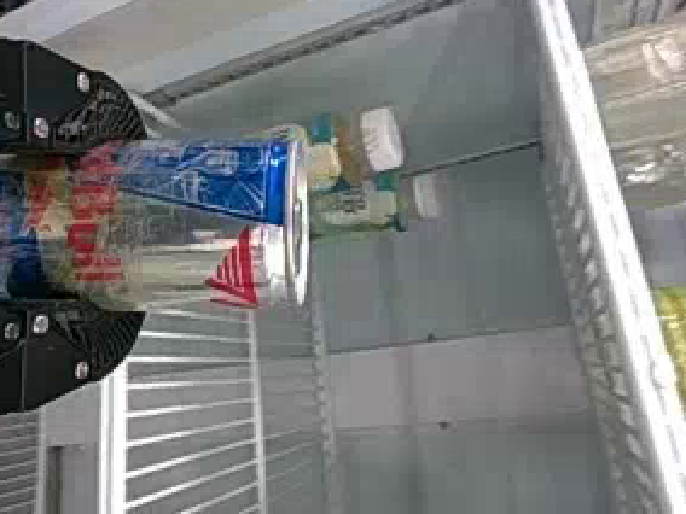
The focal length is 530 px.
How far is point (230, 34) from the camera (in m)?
0.343
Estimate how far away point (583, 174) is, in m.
0.232
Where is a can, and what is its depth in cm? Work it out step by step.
Position in the image: (158, 223)
Edge pixels: (92, 153), (92, 300)
Apparent span = 300 - 153 = 147 px
Real span ~ 4.3 cm
Distance from the camera = focal length * real span / apparent span = 530 * 4.3 / 147 = 15.5 cm
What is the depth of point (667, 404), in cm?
20.1
